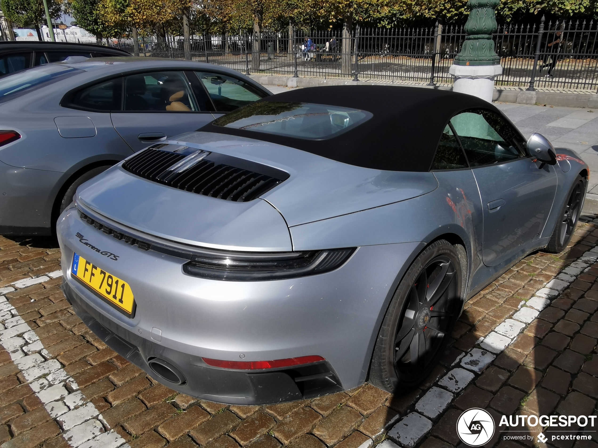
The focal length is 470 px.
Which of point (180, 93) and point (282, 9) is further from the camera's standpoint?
point (282, 9)

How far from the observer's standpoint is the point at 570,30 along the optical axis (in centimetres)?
1205

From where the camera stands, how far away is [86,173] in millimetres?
3902

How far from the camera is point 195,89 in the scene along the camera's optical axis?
4.75 m

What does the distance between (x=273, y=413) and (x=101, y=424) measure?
0.83 m

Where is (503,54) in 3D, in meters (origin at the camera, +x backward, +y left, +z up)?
(-14.06, -6.06, 5.03)

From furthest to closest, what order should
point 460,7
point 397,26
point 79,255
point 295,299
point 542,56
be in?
1. point 397,26
2. point 460,7
3. point 542,56
4. point 79,255
5. point 295,299

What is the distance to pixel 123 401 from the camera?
2.43 metres

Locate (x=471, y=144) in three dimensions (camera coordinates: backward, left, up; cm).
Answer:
(-307, -112, 52)

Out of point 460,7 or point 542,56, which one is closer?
point 542,56

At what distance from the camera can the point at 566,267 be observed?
13.2ft

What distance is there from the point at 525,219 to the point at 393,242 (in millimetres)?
1676

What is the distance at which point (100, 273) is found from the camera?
2.14 metres

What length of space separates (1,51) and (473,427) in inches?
286

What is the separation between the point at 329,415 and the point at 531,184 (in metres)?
2.12

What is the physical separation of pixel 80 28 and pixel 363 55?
4797cm

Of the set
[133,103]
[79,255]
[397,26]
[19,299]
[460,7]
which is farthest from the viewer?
[397,26]

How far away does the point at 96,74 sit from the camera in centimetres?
422

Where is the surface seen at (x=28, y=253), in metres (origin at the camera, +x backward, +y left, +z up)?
(-4.24, 2.42, -0.26)

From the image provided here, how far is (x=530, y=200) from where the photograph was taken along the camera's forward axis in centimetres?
329

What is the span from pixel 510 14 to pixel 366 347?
33.7 metres

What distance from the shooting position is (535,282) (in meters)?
3.76

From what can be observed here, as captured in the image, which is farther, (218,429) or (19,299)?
(19,299)
